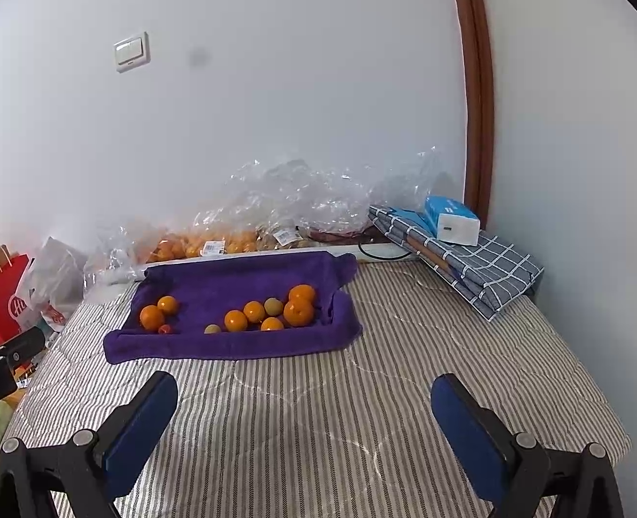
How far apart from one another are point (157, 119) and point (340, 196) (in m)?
0.46

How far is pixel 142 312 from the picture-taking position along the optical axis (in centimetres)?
40.4

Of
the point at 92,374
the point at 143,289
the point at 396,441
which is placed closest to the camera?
the point at 396,441

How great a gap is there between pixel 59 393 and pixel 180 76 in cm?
66.5

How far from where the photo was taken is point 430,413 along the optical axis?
0.28m

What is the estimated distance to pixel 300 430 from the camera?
27.6cm

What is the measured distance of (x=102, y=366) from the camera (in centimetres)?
35.2

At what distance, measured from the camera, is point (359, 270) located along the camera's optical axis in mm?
553

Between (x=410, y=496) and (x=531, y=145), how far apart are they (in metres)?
0.64

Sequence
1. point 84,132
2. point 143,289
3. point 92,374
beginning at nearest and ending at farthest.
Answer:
point 92,374 < point 143,289 < point 84,132

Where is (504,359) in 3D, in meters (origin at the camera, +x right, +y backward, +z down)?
(0.256, -0.335, 0.129)

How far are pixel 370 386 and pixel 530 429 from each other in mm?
207

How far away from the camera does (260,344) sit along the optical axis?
366 millimetres

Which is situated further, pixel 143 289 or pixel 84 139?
pixel 84 139

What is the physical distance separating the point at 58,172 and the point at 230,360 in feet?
2.35

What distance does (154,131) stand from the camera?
0.57m

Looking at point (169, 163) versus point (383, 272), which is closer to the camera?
point (383, 272)

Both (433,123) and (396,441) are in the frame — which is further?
(433,123)

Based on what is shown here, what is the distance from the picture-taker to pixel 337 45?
21.39 inches

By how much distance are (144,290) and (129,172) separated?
1.113 ft

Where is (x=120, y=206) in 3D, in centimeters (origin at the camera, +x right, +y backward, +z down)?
(-49.9, -63.6, -14.7)

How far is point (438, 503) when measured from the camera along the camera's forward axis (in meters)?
0.19

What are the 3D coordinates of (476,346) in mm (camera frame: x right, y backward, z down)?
(221, -362, 116)
